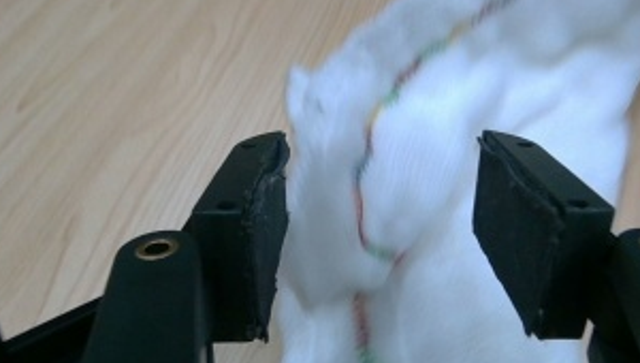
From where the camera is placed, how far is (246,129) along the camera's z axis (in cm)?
21.5

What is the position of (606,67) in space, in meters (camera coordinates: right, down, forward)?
(0.130, -0.052, 0.201)

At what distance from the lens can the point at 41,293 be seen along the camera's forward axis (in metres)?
0.184

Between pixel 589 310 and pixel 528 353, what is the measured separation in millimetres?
93

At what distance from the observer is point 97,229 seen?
0.196m

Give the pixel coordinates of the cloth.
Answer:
[434,139]

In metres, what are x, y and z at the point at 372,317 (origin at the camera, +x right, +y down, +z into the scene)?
(0.019, 0.048, 0.163)

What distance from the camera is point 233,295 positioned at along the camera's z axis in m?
0.081

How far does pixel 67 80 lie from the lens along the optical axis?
0.793 ft

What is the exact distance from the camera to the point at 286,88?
0.224m

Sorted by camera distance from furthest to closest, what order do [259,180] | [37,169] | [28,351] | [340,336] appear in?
[37,169]
[340,336]
[259,180]
[28,351]

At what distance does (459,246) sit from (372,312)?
4.1 cm

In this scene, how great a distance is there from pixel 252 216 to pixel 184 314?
0.069ft

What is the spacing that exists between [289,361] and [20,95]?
0.191 metres

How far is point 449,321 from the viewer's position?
159 mm

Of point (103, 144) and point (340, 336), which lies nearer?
point (340, 336)

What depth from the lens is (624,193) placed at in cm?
18.0
